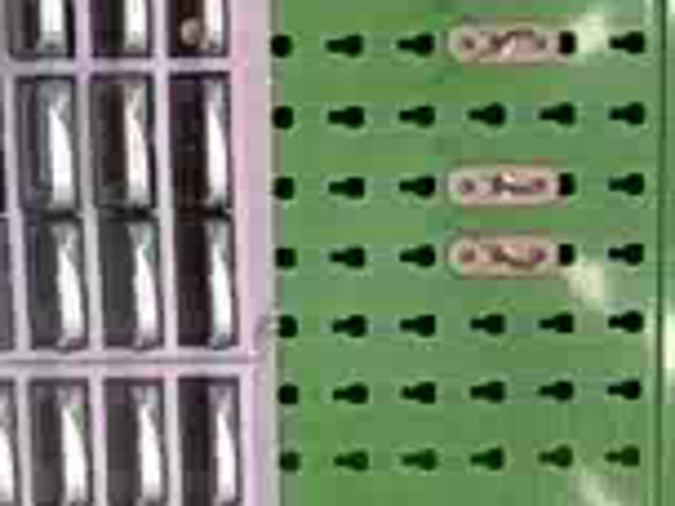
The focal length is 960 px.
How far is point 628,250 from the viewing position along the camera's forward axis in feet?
2.624

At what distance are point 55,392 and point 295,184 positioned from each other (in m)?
0.268

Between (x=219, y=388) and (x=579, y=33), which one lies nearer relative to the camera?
(x=219, y=388)

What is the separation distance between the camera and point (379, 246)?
790 mm

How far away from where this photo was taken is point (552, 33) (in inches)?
30.24

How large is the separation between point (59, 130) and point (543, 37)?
15.42 inches

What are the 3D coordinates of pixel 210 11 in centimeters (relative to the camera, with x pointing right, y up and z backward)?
(-7.7, 15.0, -59.3)

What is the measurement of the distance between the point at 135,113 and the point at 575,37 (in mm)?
375

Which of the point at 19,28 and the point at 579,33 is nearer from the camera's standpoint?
the point at 19,28

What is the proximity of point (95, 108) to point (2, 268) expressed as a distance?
11.9 centimetres

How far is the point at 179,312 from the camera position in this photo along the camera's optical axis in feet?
2.029

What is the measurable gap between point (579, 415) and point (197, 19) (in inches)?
17.68

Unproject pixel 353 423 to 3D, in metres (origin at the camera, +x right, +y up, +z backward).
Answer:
(0.014, -0.143, -0.807)

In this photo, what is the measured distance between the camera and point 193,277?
623mm

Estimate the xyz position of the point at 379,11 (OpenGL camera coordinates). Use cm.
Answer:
(3.5, 19.7, -77.4)

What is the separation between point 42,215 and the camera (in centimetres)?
61.7

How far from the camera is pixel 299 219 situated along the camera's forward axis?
79.0 centimetres

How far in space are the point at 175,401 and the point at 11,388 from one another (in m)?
0.106

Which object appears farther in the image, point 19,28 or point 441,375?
point 441,375

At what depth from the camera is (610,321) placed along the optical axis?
799 mm

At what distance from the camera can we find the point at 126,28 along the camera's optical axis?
1.948 ft
